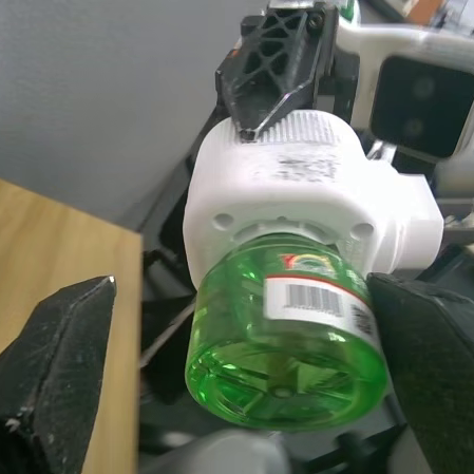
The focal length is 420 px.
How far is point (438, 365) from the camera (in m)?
0.07
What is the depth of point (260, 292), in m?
0.09
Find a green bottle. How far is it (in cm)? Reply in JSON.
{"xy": [289, 336], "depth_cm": 8.1}
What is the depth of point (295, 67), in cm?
12.3
